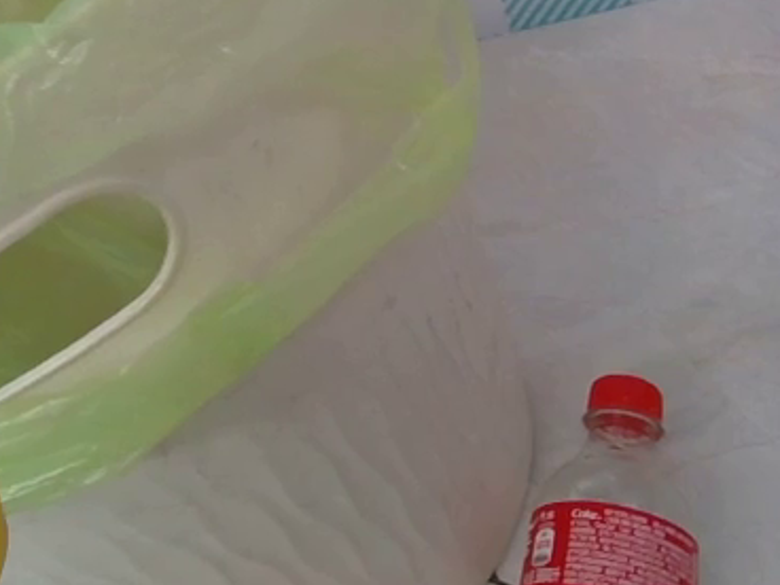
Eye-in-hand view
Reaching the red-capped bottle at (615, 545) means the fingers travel 7.1 cm to the right, 16.2 cm down and 13.1 cm forward.
